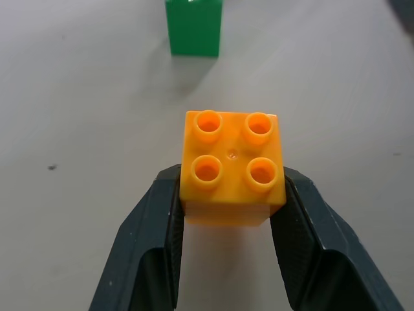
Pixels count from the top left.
[INFO] relative depth the spot at pixel (209,11) wrt the orange cube at (232,169) (millimetres): 69
[INFO] farther from camera (the green cube at (193,25) vs the spot at pixel (306,223)): green cube at (193,25)
[INFO] the spot at pixel (288,181) camera distance (millimetres): 80
[INFO] point-to-point distance the orange cube at (232,169)–the green cube at (193,25) (millimetres): 117
[INFO] the spot at pixel (214,15) distance from viewpoint (millimetres): 151
[INFO] depth reading for the spot at pixel (210,120) (millimetres): 85
[INFO] distance from camera to the spot at pixel (212,191) (millimetres): 77
[INFO] camera depth of the spot at pixel (190,172) (millimetres): 76
